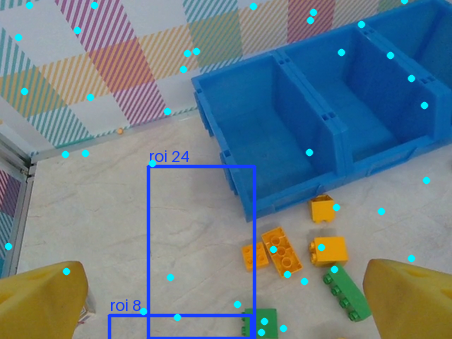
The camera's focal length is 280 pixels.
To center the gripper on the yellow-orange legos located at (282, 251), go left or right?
right
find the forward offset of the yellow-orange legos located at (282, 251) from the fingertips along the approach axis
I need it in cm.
23.0
